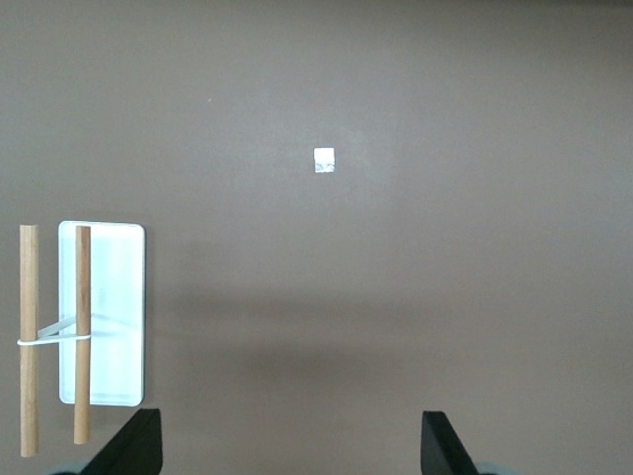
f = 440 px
The white tray at pixel [114, 318] sits 571 mm from the camera.
The distance from the camera to the small white tag at pixel [323, 161] is 572 mm.
From the lens, the spot at [115, 229] is about 566 mm away.
The depth of the spot at [411, 27] is 565 mm.
The camera sees the spot at [122, 91] at a depth of 561 mm.
Seen from the camera, the spot at [583, 368] lies at a depth of 594 mm.
